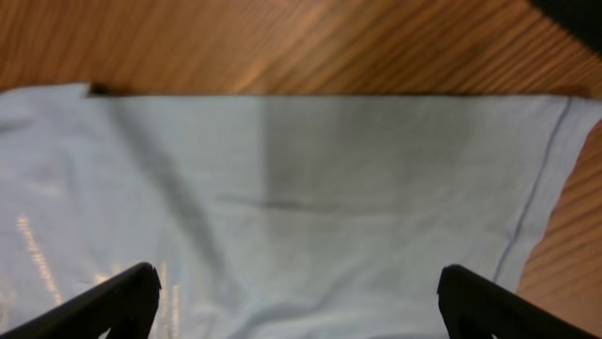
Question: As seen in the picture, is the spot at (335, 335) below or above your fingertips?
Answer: below

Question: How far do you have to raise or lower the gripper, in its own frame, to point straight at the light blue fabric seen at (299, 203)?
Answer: 3.3 cm down

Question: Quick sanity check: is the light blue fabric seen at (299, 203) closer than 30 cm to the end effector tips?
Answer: yep

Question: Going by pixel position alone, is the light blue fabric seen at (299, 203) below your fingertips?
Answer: nope

